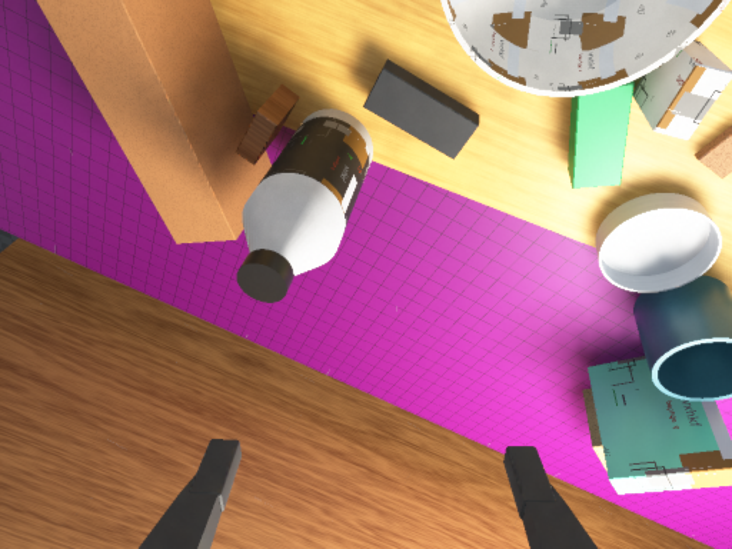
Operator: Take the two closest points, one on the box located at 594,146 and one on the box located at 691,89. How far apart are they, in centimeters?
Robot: 0.6
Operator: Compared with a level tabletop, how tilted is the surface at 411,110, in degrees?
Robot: 0
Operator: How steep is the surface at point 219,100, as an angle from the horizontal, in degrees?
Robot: 90
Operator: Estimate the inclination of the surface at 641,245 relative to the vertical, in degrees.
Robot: 90
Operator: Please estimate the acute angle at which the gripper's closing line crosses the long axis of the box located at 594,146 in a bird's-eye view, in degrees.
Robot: 77
